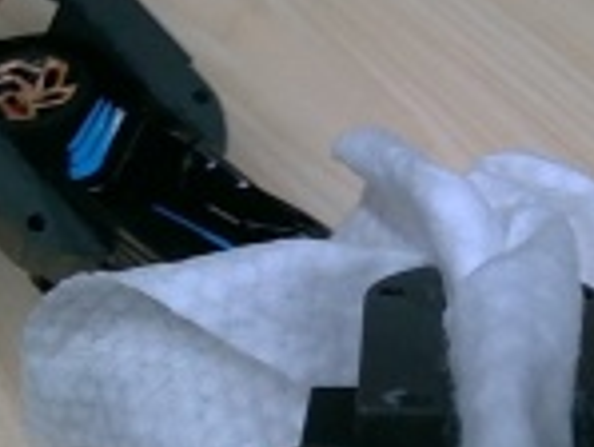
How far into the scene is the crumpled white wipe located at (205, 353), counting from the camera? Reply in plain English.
About 10.1 centimetres.
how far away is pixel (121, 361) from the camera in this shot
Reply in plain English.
Maybe 10.1 centimetres.
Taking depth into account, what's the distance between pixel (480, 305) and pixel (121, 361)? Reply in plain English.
roughly 4.2 centimetres
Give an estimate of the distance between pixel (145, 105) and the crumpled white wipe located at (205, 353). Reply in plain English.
Roughly 6.9 centimetres in a straight line.
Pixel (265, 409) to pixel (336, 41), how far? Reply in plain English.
Approximately 18.6 centimetres.
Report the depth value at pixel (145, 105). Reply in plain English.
It's about 15.8 centimetres away.
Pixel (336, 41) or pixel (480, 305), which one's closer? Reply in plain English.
That would be pixel (480, 305).
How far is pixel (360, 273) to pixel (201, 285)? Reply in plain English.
Approximately 1.9 centimetres.
